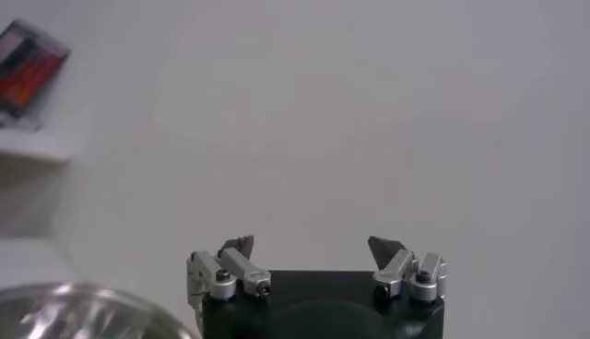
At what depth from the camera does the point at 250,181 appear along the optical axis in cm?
57.2

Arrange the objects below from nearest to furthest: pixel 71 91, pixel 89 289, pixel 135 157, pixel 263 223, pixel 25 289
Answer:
1. pixel 25 289
2. pixel 89 289
3. pixel 263 223
4. pixel 135 157
5. pixel 71 91

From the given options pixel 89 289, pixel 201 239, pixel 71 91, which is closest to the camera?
pixel 89 289

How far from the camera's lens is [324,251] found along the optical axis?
1.550ft

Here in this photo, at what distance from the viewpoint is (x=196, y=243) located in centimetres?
64.0

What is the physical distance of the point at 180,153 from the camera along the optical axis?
68.3 centimetres

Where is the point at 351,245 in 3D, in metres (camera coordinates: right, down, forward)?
(0.078, 0.107, 0.450)

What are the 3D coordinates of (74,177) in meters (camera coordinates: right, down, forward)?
(-0.604, 0.011, 0.816)

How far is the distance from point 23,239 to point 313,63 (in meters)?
0.701

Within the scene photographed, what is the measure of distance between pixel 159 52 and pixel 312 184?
1.769 ft

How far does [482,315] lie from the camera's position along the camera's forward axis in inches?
14.42

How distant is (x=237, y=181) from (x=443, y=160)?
36.7 cm

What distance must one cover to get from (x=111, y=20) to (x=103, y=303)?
2.475ft

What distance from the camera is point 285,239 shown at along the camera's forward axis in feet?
1.671

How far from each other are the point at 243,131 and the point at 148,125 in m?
0.313

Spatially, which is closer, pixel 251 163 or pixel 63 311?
pixel 63 311

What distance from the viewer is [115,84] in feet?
2.598

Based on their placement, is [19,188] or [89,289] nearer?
[89,289]

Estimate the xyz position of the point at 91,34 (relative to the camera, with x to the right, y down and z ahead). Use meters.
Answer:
(-0.577, -0.387, 0.845)

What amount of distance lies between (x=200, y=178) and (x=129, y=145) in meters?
0.240

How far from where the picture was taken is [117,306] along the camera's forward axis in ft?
1.384

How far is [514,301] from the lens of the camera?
1.167ft

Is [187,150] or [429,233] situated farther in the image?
[187,150]
